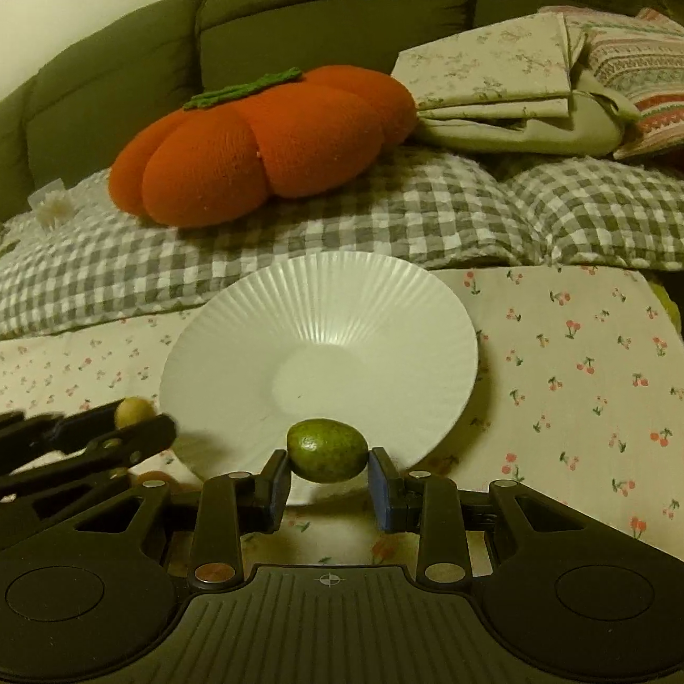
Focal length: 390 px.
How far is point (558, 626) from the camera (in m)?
0.040
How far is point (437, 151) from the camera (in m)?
0.431
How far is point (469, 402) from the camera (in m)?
0.245
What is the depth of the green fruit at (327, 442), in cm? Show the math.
Actual span ≈ 2.4 cm
Opposite edges: (327, 419), (327, 483)
Span in the image = 483 − 419 = 64 px
Distance from the camera = focal length × actual span / span in the image = 390 × 2.4 / 64 = 14.6 cm
